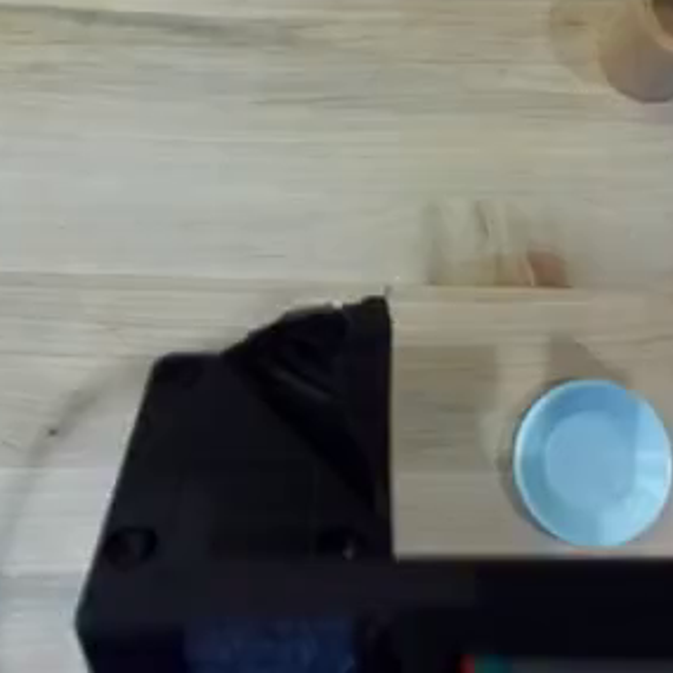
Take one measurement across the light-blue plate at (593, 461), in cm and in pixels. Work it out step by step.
True span ≈ 7.9 cm
Edges: (513, 462), (671, 462)
Span in the image = 671 - 513 = 158 px
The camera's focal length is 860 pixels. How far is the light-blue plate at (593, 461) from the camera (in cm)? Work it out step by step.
Distance from the camera = focal length · true span / span in the image = 860 · 7.9 / 158 = 43.0 cm
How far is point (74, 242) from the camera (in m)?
0.420
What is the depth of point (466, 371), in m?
0.429
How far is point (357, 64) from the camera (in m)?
0.451
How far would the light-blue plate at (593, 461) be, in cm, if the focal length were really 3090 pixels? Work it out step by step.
Distance from the camera = focal length · true span / span in the image = 3090 · 7.9 / 158 = 154.5 cm
